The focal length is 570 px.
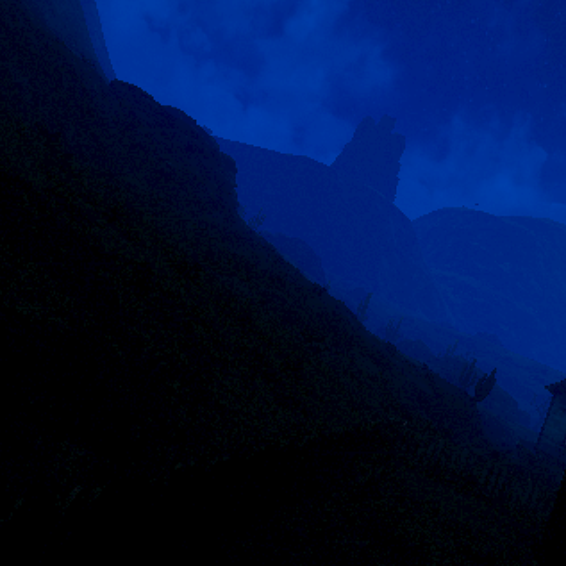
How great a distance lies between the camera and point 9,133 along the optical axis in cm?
1425

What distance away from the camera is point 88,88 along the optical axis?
31.9 meters

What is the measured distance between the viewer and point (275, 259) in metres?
41.7

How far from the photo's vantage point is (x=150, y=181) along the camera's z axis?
33918 millimetres

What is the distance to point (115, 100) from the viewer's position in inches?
1501

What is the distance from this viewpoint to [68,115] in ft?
94.3

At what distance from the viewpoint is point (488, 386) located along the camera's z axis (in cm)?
3871
